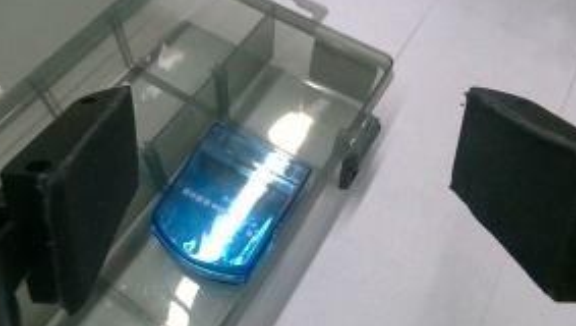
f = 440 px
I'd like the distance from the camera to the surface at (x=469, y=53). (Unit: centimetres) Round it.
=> 27 centimetres
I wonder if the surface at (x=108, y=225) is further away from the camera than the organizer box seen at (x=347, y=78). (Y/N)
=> N
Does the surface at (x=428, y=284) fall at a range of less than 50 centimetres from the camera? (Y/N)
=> Y
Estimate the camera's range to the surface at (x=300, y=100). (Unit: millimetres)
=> 238 millimetres
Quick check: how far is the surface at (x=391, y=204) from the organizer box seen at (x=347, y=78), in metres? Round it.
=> 0.07 metres
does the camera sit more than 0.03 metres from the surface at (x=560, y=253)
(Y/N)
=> Y
